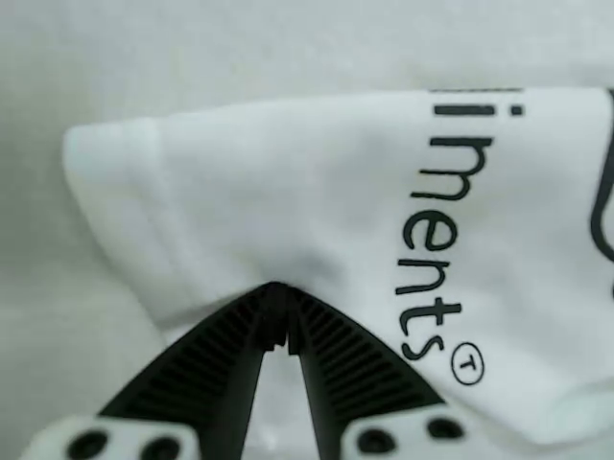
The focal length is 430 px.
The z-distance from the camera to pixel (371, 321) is 15.6 centimetres.
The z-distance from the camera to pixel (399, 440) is 8.3 centimetres.
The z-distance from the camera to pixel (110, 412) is 9.5 centimetres.
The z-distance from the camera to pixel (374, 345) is 11.5 centimetres.
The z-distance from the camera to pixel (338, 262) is 14.8 centimetres.
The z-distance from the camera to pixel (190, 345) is 11.4 centimetres.
